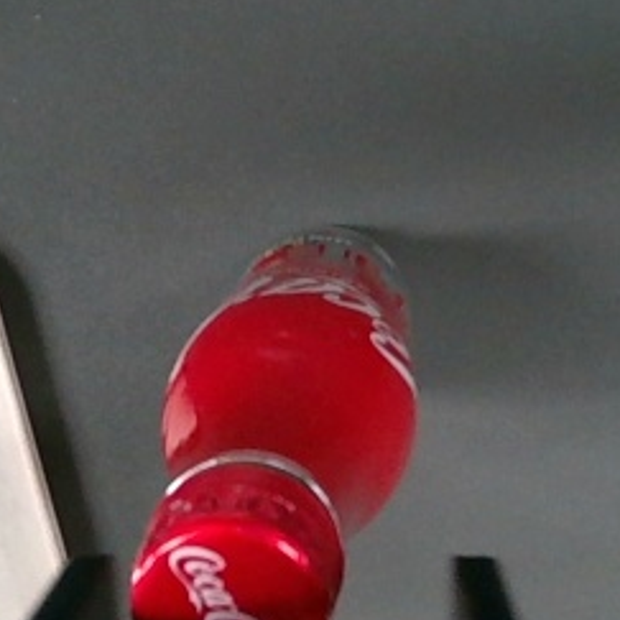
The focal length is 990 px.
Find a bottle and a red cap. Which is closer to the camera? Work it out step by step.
Bottle: at (287, 419), depth ≈ 16.0 cm
Red cap: at (236, 572), depth ≈ 12.6 cm
Depths: 12.6 < 16.0
Answer: red cap
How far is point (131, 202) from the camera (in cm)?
30.0
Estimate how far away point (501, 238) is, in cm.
29.8
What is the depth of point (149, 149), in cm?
29.7
